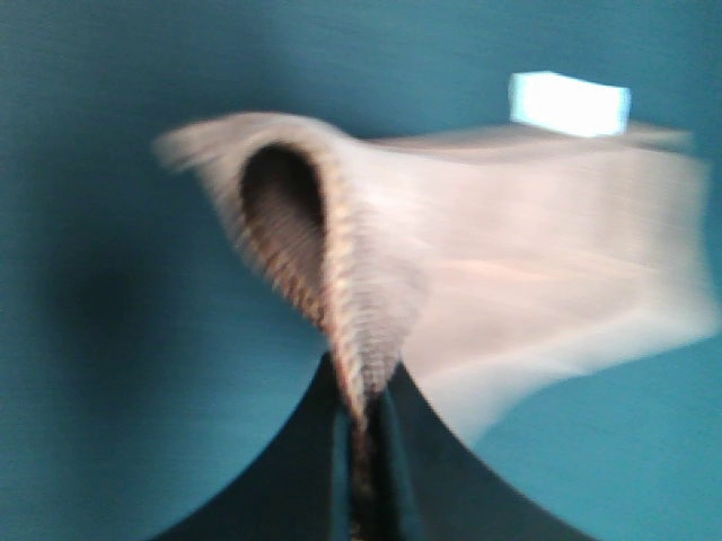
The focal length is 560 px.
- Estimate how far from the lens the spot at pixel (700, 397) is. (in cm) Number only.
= 40.7
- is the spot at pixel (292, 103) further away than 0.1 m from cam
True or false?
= True.
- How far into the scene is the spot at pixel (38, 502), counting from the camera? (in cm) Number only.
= 22.3
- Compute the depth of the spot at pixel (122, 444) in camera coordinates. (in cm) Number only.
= 23.6
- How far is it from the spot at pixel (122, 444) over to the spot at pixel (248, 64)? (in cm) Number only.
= 17.1
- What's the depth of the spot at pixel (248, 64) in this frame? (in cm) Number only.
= 24.6
